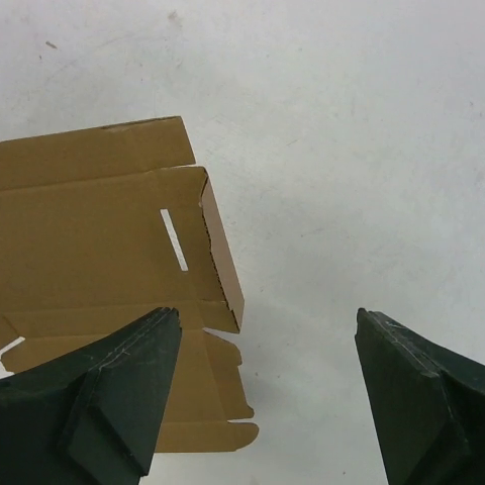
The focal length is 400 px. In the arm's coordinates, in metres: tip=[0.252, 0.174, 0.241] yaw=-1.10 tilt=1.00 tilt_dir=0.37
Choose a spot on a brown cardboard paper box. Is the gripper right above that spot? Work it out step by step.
Brown cardboard paper box: pixel (58, 226)
Where the gripper would land: (237, 290)
Gap right in the image ≈ -0.096 m
Gap up in the image ≈ 0.032 m
Image right, in the arm's axes = (cos(yaw), sin(yaw)) = (cos(-1.10), sin(-1.10)) = (0.454, -0.891)
Image up, in the arm's axes = (-sin(yaw), cos(yaw)) = (0.891, 0.454)
Move = gap right × image right + gap up × image up = -0.096 × (0.454, -0.891) + 0.032 × (0.891, 0.454) = (-0.015, 0.100) m
New position = tip + move = (0.252, 0.174) + (-0.015, 0.100) = (0.237, 0.274) m
Length of the move = √((-0.015)² + 0.100²) = 0.101 m
Lined up (within 0.02 m)? 0.101 ≥ 0.02, so no
